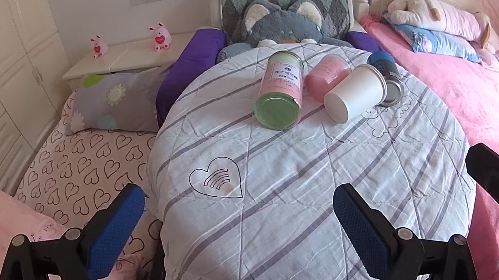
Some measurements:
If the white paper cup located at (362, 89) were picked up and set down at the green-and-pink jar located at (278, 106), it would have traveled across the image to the left.
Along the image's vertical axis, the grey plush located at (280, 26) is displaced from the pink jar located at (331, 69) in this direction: up.
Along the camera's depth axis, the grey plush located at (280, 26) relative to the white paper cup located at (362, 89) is farther.
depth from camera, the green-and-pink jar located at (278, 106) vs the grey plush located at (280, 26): closer
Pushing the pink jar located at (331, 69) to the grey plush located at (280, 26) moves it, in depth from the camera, farther
